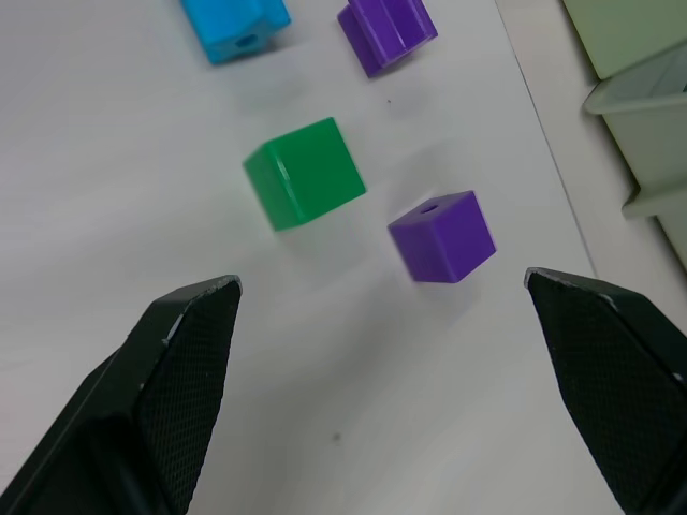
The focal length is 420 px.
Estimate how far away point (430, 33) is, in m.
0.166
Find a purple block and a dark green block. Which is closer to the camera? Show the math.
Purple block: pixel (442, 236), depth ≈ 16.4 cm
Dark green block: pixel (307, 173), depth ≈ 13.8 cm
Comparison: 13.8 < 16.4
Closer to the camera: dark green block
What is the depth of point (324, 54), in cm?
17.3
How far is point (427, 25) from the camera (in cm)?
16.5
